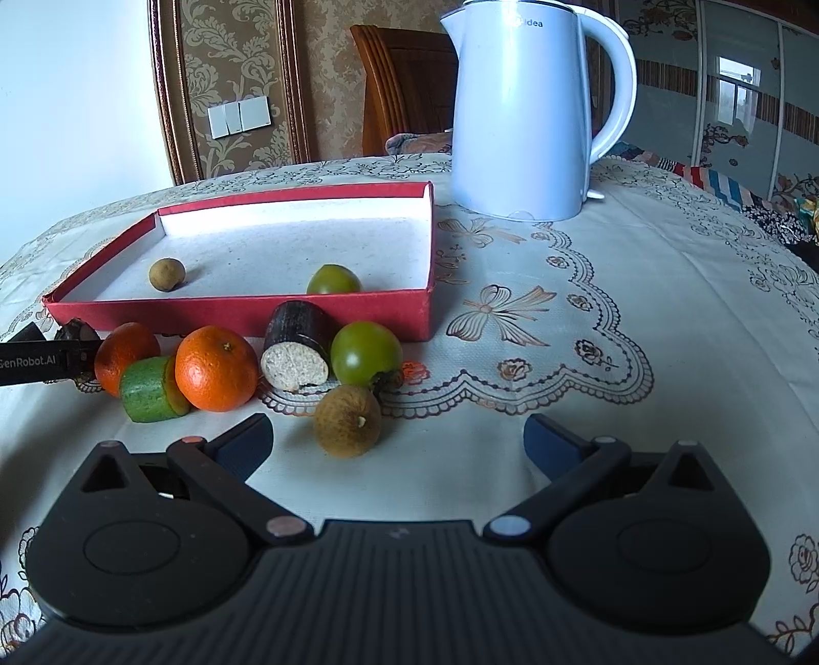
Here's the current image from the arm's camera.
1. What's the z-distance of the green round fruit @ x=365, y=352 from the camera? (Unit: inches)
Around 6.7 in.
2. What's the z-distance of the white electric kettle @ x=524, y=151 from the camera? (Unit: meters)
Around 0.325 m.
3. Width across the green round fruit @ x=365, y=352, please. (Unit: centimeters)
Around 3.3 cm.
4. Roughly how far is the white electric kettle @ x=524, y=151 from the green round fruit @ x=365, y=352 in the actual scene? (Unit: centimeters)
Around 27.2 cm.
